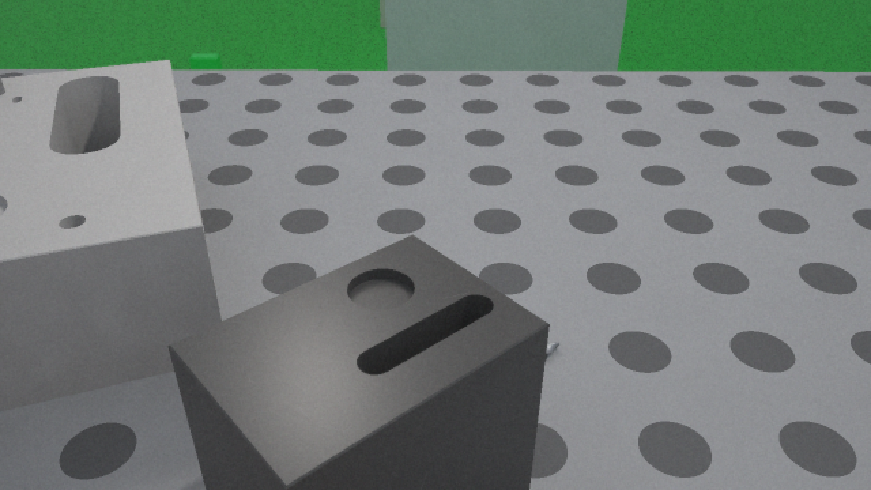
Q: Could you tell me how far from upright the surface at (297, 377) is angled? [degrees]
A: 90
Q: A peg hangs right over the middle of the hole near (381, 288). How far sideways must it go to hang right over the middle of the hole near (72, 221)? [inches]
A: 4.9
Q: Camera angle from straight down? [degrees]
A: 56
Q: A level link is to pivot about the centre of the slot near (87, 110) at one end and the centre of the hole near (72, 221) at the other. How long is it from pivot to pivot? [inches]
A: 4.1
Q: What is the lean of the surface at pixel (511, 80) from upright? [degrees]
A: 90
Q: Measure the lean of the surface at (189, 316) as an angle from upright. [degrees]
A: 0
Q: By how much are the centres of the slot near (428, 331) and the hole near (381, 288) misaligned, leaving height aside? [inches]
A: 1.0
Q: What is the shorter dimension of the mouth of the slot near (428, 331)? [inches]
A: 0.4
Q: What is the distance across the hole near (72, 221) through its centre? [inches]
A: 0.4
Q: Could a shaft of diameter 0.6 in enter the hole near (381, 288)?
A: Yes
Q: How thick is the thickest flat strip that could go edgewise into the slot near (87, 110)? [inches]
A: 1.1
